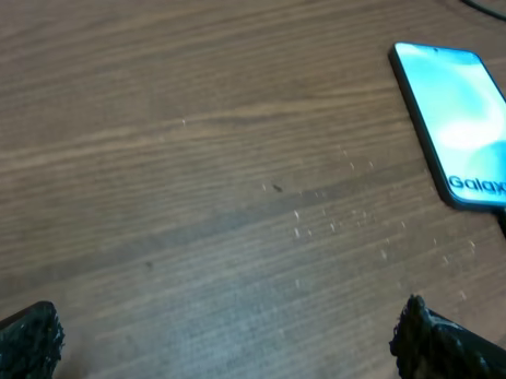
1. How far ahead of your fingertips is the phone at [475, 126], counting only the way the gripper faces?
The remaining forward travel before the fingers are even with the phone at [475, 126] is 165 mm.
2. Do I correct left or right to get aligned with the phone at [475, 126]?
Aligning the TCP with the phone at [475, 126] requires a shift to the right.
3. camera image wise should i go up or down to be aiming at the phone at [475, 126]
In the wrist camera frame, the gripper points at the phone at [475, 126] by going up.
